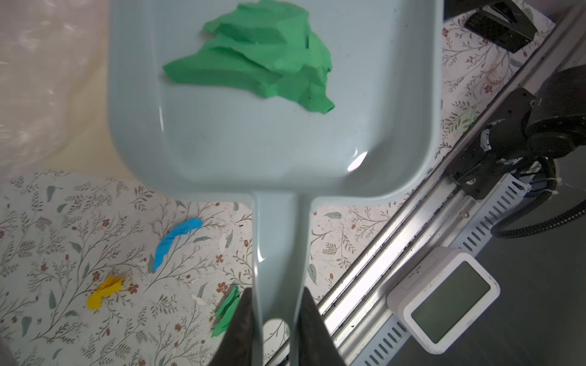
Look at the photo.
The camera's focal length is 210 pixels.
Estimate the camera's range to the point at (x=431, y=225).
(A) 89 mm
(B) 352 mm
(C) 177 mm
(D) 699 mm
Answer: (B) 352 mm
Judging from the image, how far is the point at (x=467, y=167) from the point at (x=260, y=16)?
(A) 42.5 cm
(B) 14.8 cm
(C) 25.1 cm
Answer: (A) 42.5 cm
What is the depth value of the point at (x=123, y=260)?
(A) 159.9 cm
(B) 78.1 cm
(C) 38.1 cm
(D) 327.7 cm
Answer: (C) 38.1 cm
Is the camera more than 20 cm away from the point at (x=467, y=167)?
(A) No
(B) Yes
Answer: (B) Yes
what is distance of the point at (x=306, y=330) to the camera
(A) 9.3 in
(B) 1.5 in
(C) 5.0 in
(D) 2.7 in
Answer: (D) 2.7 in
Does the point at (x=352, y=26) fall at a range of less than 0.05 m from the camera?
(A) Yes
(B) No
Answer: (B) No
